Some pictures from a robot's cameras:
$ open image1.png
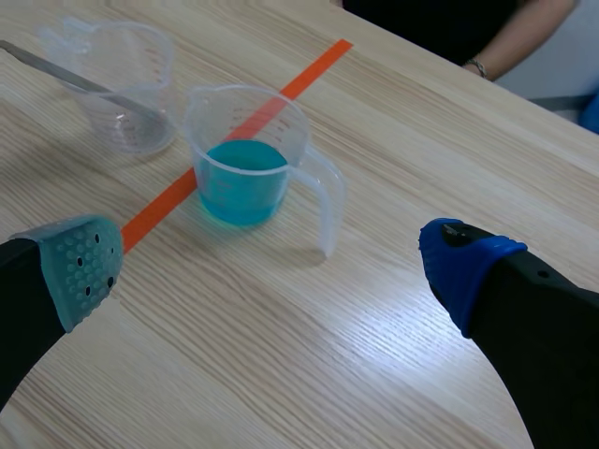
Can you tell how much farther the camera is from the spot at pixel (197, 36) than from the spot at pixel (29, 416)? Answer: 21.7 centimeters
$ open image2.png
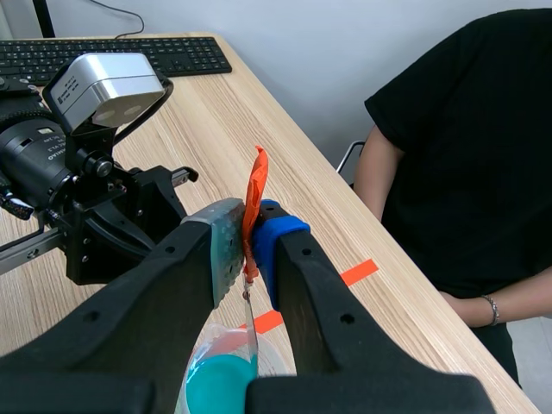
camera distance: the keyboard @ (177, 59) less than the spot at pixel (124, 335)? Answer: no
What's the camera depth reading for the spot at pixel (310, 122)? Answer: 95.3 centimeters
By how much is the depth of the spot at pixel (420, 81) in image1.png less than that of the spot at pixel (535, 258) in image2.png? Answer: 13.9 centimeters
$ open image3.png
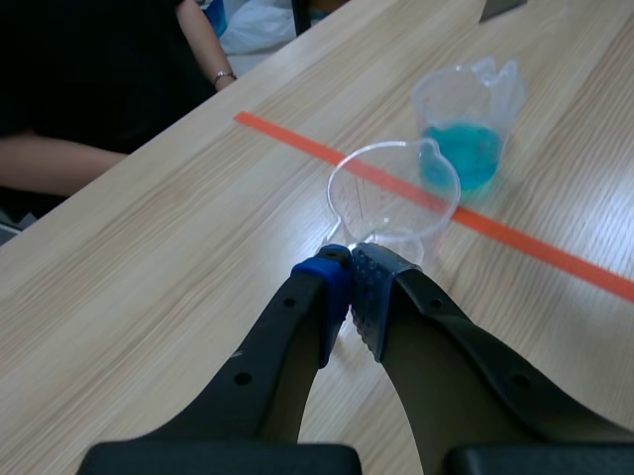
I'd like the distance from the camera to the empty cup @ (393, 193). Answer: 39.1 centimeters
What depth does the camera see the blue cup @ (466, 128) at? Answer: 37.9 centimeters
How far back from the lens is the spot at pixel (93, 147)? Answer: 59.2 centimeters
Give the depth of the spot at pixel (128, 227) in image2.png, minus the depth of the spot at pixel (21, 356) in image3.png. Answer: -14.0 centimeters
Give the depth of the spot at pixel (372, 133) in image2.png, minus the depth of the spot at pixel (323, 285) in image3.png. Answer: 64.3 centimeters
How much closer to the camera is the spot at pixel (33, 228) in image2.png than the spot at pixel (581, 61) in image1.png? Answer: 77.7 centimeters
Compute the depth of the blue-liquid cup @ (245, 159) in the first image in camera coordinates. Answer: 33.0 centimeters
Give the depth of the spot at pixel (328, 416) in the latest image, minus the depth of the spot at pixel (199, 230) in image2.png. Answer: 17.9 centimeters
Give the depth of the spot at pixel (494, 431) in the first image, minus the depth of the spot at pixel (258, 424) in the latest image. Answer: 21.9 centimeters
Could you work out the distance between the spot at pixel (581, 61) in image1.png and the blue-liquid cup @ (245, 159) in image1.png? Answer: 137.5 centimeters
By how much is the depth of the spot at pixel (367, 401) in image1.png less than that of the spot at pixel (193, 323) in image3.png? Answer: 6.4 centimeters
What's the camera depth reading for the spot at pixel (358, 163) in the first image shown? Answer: 38.4 centimeters
